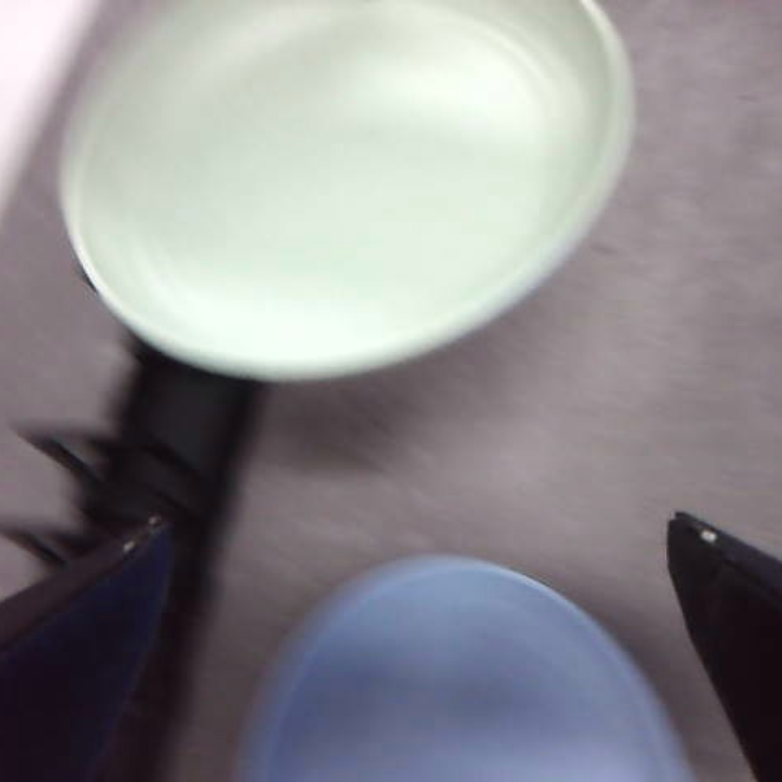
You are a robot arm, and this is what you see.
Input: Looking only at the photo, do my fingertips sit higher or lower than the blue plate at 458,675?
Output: Higher.
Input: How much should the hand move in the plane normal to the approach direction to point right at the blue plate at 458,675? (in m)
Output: Right 0.018 m and down 0.176 m.
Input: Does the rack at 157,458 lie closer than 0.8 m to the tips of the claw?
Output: Yep.
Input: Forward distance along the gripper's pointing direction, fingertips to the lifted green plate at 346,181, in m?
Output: 0.221 m.
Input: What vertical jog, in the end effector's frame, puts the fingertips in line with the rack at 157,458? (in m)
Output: Down 0.118 m.
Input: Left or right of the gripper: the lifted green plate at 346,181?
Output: Left.
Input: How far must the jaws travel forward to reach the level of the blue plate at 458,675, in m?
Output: 0.166 m.
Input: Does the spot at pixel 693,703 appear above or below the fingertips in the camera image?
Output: Below.
